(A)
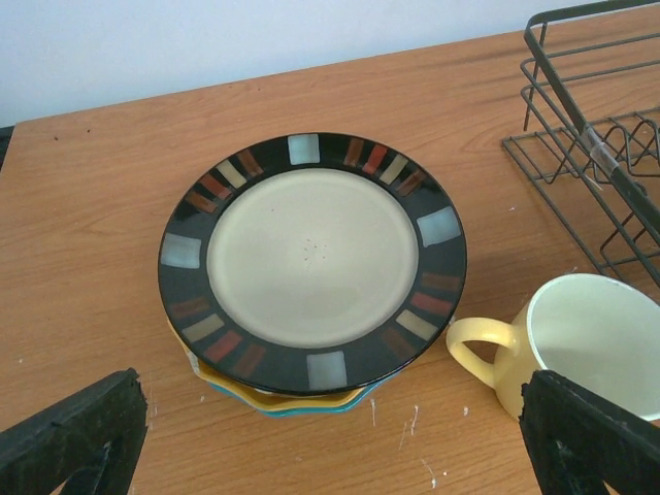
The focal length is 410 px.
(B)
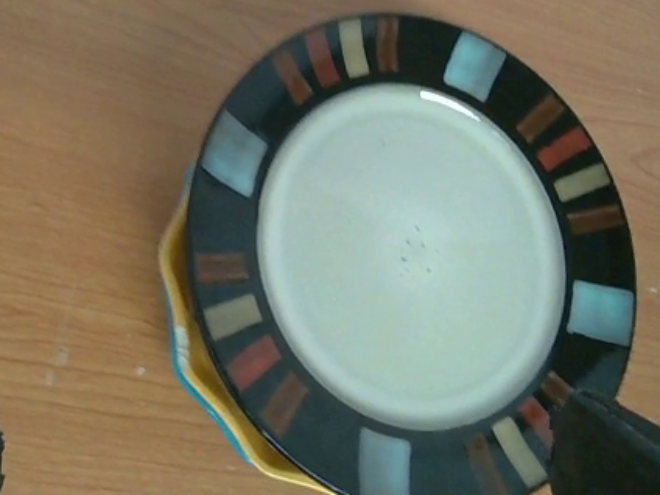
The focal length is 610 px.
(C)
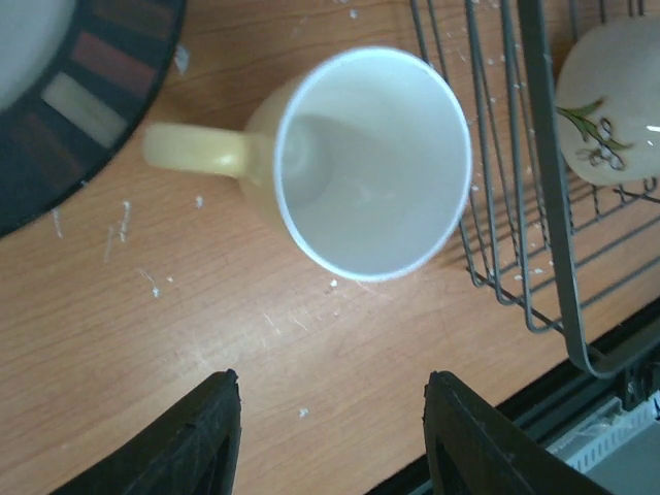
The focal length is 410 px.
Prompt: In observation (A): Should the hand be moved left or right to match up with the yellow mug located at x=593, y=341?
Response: Right.

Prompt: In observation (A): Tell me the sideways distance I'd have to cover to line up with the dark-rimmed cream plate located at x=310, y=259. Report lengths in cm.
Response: 1.6 cm left.

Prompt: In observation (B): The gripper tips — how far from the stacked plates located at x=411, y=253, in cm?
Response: 19.9 cm.

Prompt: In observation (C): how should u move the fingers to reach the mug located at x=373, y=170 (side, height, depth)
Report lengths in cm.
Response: 2.0 cm right, 2.3 cm up, 12.5 cm forward.

